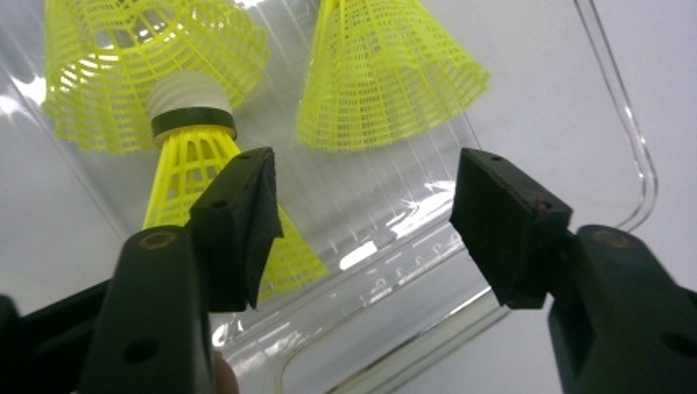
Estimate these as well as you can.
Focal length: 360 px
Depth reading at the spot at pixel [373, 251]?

0.162 m

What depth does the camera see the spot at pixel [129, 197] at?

0.139 m

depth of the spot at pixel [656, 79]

0.185 m

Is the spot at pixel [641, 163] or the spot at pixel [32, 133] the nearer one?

the spot at pixel [32, 133]

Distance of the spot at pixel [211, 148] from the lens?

0.109 m

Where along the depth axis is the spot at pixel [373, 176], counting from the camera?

0.159 m

